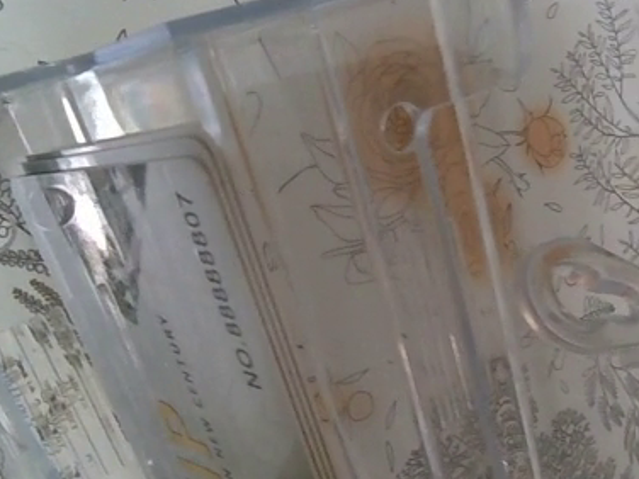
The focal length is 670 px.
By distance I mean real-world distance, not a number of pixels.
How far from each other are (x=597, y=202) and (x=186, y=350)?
17.4 centimetres

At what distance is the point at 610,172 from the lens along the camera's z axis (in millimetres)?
225

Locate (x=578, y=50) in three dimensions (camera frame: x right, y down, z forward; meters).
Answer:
(0.084, -0.062, 0.210)

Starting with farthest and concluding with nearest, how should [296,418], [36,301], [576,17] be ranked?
[576,17]
[36,301]
[296,418]

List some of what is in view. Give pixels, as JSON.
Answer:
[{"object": "credit card", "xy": [169, 360]}]

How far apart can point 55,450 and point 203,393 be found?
58mm

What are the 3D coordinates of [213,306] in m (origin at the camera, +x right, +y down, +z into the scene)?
(-0.013, 0.009, 0.087)

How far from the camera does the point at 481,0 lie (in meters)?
0.185

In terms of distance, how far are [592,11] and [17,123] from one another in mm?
174

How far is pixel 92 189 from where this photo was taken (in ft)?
0.310

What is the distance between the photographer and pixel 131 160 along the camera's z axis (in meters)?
0.085

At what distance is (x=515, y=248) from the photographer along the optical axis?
7.99 inches

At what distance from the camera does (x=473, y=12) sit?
18.4 cm

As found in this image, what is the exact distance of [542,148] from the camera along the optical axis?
20.6cm

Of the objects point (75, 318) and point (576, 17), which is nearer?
point (75, 318)

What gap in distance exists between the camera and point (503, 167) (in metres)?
0.196

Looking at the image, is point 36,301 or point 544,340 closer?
point 36,301
